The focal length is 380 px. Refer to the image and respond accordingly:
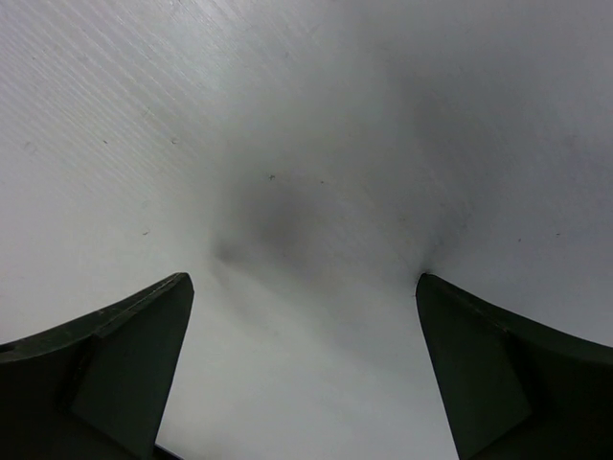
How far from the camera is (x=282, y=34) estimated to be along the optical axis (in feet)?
0.335

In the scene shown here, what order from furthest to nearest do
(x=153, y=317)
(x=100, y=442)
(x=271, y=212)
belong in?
(x=271, y=212)
(x=153, y=317)
(x=100, y=442)

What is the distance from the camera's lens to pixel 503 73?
0.320 feet

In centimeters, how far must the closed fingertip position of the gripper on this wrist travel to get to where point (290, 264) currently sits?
1.2

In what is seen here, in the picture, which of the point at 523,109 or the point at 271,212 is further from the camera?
the point at 271,212

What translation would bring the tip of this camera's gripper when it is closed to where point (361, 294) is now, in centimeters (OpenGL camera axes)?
(2.5, -0.8, -1.3)

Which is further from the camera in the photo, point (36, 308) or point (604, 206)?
point (36, 308)

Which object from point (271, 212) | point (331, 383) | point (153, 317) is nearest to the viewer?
point (153, 317)

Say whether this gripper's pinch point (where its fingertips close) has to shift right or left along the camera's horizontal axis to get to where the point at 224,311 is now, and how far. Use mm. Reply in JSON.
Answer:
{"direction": "left", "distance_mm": 39}

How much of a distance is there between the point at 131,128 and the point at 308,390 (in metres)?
0.172

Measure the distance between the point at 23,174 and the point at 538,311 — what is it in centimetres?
21.6

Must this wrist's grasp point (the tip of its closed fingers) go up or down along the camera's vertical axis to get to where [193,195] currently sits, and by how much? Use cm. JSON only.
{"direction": "up", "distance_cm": 3.4}

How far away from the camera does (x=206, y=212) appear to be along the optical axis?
14.9 centimetres

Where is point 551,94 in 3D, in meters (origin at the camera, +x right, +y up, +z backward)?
(0.065, 0.035, -0.098)

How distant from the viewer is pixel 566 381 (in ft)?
0.206

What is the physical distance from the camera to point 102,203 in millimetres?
156

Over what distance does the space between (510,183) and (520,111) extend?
2.3cm

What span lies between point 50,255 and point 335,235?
0.479ft

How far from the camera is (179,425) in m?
0.299

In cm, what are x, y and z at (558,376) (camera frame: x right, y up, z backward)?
(4.4, -2.6, -6.5)

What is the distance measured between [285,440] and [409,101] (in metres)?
0.260

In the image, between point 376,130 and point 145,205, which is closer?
point 376,130

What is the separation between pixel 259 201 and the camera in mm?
141

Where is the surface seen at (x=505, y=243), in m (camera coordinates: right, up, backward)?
(0.071, -0.005, -0.131)

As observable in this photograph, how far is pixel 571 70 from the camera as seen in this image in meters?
0.094

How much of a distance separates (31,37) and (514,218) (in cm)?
16.4

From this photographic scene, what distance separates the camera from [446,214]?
0.421 feet
